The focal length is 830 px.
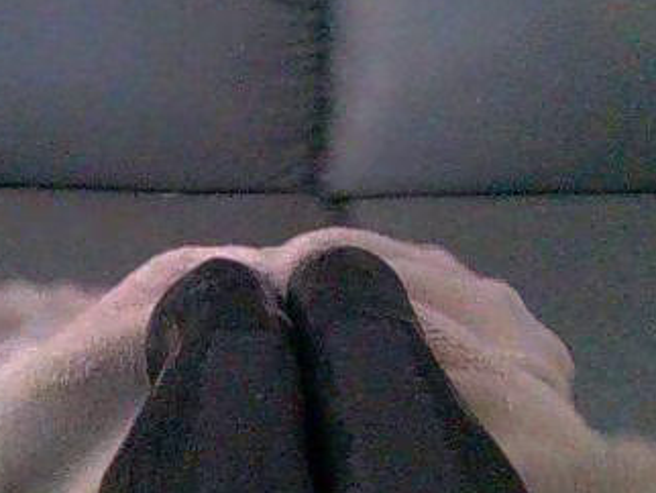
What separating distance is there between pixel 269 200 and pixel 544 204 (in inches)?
8.03

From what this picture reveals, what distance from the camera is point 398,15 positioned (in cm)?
61.9

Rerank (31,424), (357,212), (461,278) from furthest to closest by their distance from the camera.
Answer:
1. (357,212)
2. (461,278)
3. (31,424)

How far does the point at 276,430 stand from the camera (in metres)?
0.064

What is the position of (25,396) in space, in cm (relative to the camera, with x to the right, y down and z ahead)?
(-3.6, 1.8, 9.5)

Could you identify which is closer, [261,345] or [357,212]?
[261,345]

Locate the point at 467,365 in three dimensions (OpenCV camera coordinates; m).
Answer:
(0.017, 0.015, 0.107)

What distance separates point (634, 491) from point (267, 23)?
22.03 inches

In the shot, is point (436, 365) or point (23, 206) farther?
point (23, 206)

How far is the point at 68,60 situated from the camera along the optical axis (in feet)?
1.896

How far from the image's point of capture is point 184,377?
7.0 cm

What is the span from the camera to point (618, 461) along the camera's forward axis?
100mm

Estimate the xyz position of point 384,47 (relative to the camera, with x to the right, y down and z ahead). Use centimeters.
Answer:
(4.0, -14.9, 62.2)

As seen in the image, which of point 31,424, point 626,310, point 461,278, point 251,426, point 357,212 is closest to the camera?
point 251,426

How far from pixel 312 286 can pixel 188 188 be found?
53.8 centimetres

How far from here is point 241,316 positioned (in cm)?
8.1

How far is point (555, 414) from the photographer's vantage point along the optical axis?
4.10 inches

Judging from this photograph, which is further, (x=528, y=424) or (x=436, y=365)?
(x=528, y=424)

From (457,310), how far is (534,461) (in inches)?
1.15

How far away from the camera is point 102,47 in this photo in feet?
1.913

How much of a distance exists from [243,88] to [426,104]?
0.137 metres

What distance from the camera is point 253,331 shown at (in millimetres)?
78
